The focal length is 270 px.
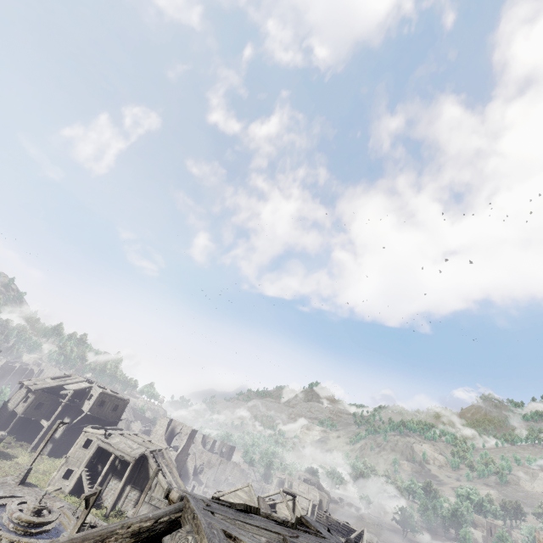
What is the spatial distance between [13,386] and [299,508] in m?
89.1

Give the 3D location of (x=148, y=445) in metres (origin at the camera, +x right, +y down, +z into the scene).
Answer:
(-15.04, 21.29, 33.31)

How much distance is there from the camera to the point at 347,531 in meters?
47.4

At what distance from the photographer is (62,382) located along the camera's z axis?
39.3 m

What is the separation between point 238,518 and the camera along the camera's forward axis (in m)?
6.21

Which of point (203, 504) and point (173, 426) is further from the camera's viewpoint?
point (173, 426)

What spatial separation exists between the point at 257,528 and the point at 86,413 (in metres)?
40.8

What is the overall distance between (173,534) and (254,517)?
271 cm

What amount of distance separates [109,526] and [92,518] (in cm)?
2235

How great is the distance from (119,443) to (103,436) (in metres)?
1.87

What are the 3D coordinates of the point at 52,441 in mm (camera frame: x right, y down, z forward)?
(-28703, 22263, 35531)

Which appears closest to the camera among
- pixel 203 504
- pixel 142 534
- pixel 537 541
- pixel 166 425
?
pixel 142 534

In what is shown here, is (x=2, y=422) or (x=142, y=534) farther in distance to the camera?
(x=2, y=422)

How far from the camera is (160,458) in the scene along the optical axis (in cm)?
3259

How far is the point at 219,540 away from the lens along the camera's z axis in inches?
187

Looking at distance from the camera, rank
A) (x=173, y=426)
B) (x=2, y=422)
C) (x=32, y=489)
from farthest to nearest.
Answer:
(x=173, y=426) > (x=2, y=422) > (x=32, y=489)

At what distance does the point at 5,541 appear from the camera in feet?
48.4

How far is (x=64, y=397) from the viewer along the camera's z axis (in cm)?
3991

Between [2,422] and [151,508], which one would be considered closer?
[151,508]

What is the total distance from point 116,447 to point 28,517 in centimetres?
1301

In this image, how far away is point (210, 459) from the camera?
7881 centimetres

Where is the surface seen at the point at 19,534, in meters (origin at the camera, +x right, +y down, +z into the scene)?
(-14.75, 15.40, 15.92)

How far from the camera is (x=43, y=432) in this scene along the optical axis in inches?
1347
